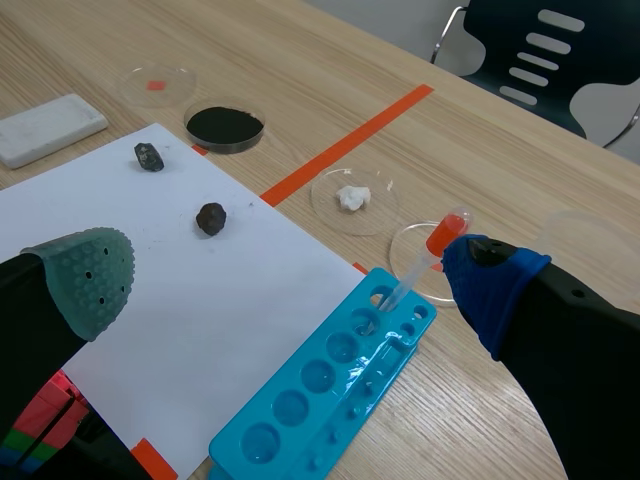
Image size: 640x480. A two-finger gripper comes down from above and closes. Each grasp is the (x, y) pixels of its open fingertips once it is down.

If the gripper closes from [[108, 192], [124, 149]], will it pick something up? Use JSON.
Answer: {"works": false, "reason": "misses"}

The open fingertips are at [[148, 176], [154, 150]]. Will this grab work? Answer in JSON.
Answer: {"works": true}

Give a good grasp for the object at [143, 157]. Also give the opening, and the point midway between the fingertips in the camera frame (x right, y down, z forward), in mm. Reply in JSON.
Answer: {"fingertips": [[129, 168], [166, 153]], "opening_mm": 39, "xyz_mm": [-177, -77, 388]}

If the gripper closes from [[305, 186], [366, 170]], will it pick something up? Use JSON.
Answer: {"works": false, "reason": "misses"}

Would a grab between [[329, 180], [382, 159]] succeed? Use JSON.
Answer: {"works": false, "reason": "misses"}

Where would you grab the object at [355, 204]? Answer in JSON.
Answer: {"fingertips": [[326, 194], [378, 208]]}

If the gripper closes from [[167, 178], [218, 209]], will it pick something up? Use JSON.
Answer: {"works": false, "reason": "finger_hits_object"}

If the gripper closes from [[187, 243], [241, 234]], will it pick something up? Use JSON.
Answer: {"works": false, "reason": "slips"}

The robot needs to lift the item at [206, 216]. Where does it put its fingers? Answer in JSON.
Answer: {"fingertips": [[185, 226], [238, 219]]}

